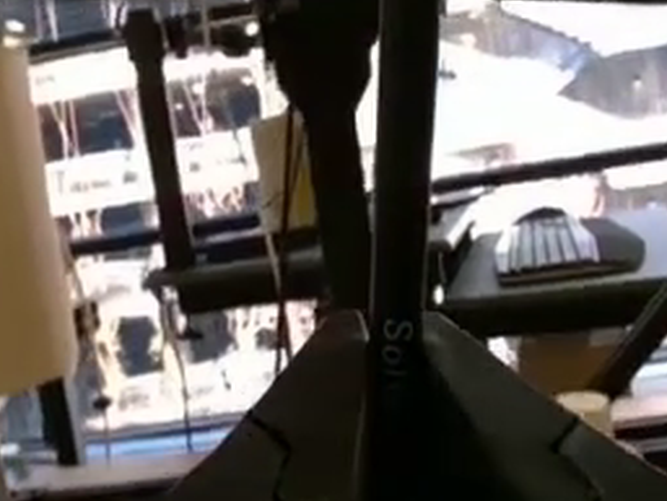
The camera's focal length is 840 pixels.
- Do you think point (141, 84) or the thin dark-handled paintbrush seen at (395, 118) is closer to the camera? Reply in plain English.
- The thin dark-handled paintbrush seen at (395, 118) is closest.
- Estimate how far from the lens point (509, 198) is. Reply in plain English.
- Point (509, 198) sits about 311.1 cm away.
- How far does the camera sit from point (53, 58)? Reply in plain English.
- The depth is 309.4 cm.
- Point (63, 16) closer than 200 cm to the lens?
- No
